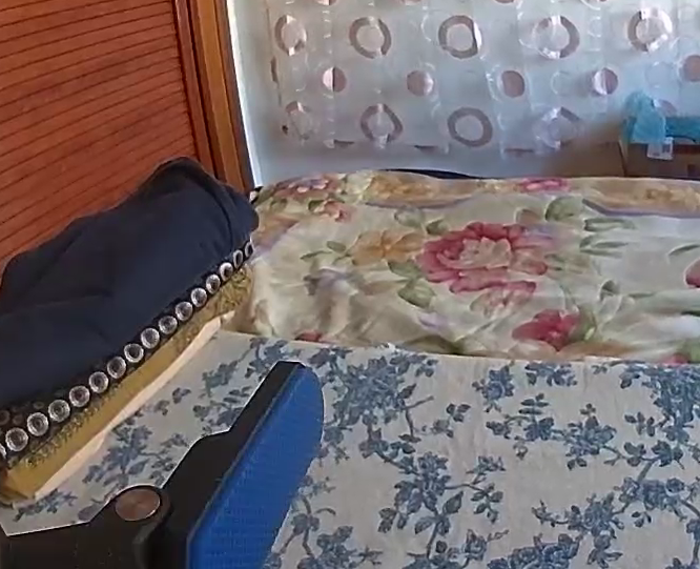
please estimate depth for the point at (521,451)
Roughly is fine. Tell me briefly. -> Around 38 cm.
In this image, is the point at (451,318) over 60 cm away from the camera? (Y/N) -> Y
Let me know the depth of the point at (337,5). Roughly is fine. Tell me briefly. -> 215 cm.
